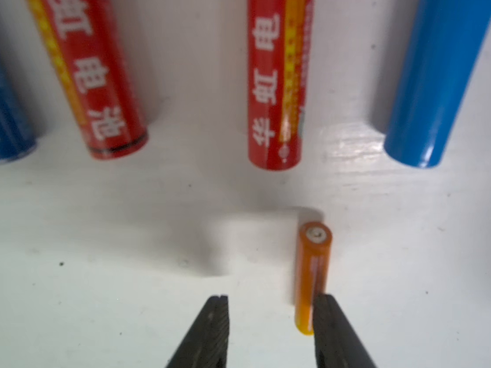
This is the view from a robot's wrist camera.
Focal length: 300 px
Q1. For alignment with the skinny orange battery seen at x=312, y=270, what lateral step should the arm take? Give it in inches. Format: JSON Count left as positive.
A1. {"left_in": -0.5}

